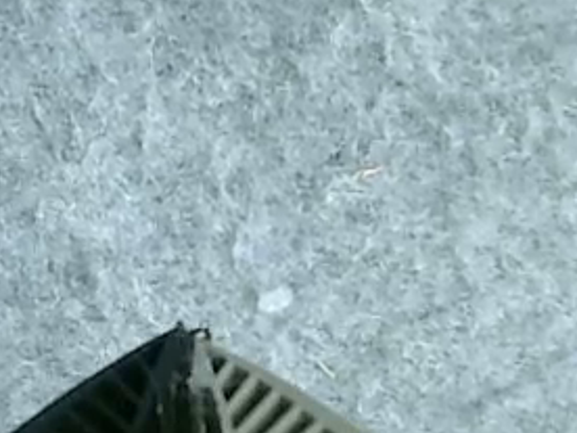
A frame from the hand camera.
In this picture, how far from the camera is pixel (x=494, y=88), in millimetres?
~155 millimetres
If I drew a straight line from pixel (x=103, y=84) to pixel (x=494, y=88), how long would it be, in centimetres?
~6.3 centimetres
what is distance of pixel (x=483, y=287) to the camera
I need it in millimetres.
~170 millimetres
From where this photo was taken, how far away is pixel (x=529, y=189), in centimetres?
~16.2 centimetres
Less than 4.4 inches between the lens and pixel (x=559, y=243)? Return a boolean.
false
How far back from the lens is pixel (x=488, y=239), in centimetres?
~16.6 centimetres
